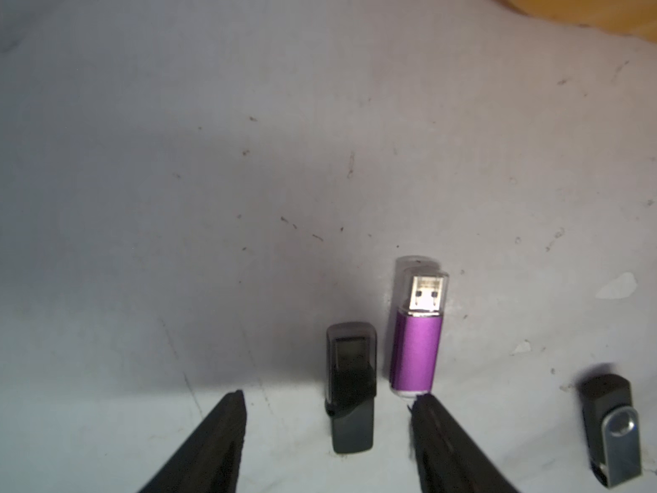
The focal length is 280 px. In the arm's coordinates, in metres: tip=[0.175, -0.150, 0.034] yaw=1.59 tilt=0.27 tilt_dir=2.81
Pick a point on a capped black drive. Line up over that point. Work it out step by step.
Capped black drive: pixel (351, 386)
Going straight down, the gripper lands at: (330, 382)
Gap right in the picture ≈ 0.008 m
Gap up in the picture ≈ -0.002 m
Picture right, in the arm's axes = (cos(yaw), sin(yaw)) = (cos(1.59), sin(1.59)) = (-0.019, 1.000)
Picture up, in the arm's axes = (-sin(yaw), cos(yaw)) = (-1.000, -0.019)
Move = gap right · picture right + gap up · picture up = 0.008 · (-0.019, 1.000) + (-0.002) · (-1.000, -0.019) = (0.002, 0.008) m
New position = tip + move = (0.175, -0.150) + (0.002, 0.008) = (0.177, -0.142) m
Length of the move = √(0.002² + 0.008²) = 0.008 m
Lined up before moving (within 0.02 m)? 0.008 < 0.02, so yes
